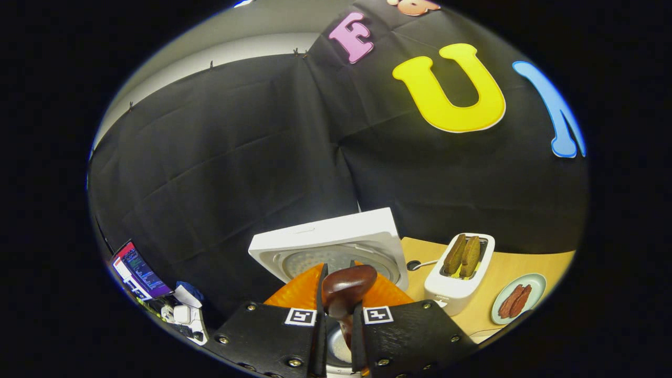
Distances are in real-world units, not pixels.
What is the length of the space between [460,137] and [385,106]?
10.71 inches

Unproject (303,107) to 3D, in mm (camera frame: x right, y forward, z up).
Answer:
(-183, 774, 508)

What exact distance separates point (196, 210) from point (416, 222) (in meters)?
0.93

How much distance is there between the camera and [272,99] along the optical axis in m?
0.74

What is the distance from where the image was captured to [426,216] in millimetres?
531

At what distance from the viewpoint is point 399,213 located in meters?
0.64

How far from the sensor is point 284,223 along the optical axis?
768 millimetres

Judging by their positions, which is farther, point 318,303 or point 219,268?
point 219,268

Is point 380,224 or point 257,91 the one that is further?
point 257,91

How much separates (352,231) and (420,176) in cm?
43.1

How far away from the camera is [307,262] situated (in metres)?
0.21

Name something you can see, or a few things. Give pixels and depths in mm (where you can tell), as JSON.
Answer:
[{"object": "raised lid", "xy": [325, 244], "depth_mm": 164}, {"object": "spoon", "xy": [347, 286], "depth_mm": 79}, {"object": "pale plate", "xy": [535, 286]}, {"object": "white toaster", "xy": [457, 286], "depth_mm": 205}, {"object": "wooden table", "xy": [499, 272]}, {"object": "screen", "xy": [139, 270]}]

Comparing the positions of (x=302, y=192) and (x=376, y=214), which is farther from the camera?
(x=302, y=192)

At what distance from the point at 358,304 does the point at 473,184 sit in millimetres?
464

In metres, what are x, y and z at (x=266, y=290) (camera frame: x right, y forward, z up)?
(-0.379, 0.690, -0.589)

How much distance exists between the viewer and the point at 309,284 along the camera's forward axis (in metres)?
0.10

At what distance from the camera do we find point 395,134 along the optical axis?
1.650ft

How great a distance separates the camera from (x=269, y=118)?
0.74 meters
